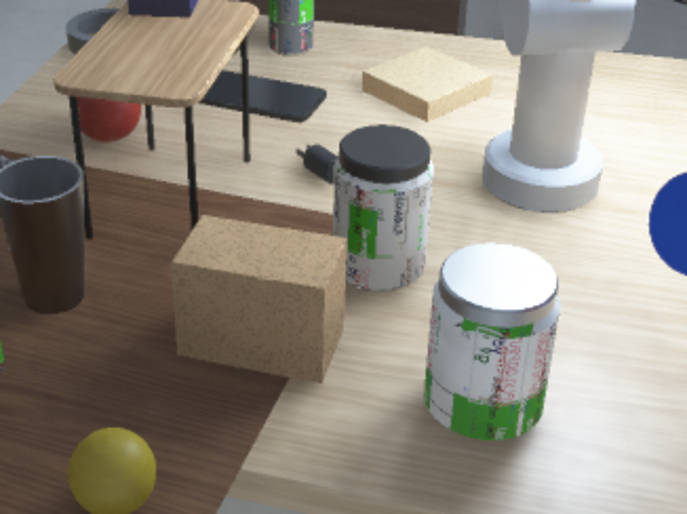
- I'm trying to figure out how much farther back the spot at pixel (226, 112) is than the spot at pixel (213, 220). Any idea? (in cm) Leave out the unit.
= 33.4
- Need depth of the spot at pixel (534, 224) from the camera. (in cm) Leave out the unit.
= 102.0
- Out of the spot at pixel (616, 196) and the box @ (260, 298), which one is the farther away?
= spot at pixel (616, 196)
- Please give distance of the spot at pixel (534, 224) from the box @ (260, 298). (in cm) Leave out the unit.
= 32.6
